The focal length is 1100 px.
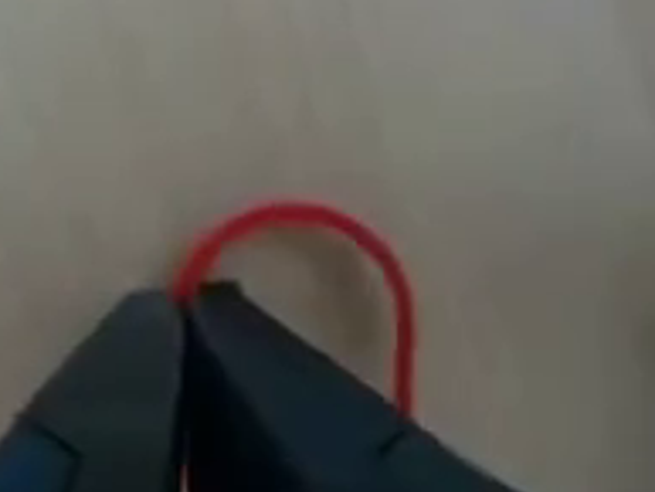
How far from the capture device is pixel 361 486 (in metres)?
0.071

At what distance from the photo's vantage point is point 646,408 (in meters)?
0.120

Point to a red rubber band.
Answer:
[337, 246]

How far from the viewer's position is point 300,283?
107 mm

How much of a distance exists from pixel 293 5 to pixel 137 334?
3.4 centimetres

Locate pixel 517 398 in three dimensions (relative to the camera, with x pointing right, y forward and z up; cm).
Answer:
(1.7, 11.6, -1.5)

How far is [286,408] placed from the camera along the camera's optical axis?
0.267 feet

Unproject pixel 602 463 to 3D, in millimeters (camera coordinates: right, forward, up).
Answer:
(26, 119, -21)

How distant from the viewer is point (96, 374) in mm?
84

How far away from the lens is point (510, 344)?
0.376 ft

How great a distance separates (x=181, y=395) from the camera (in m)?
0.084

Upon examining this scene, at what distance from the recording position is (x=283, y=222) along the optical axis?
0.347 feet

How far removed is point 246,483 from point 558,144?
0.167ft
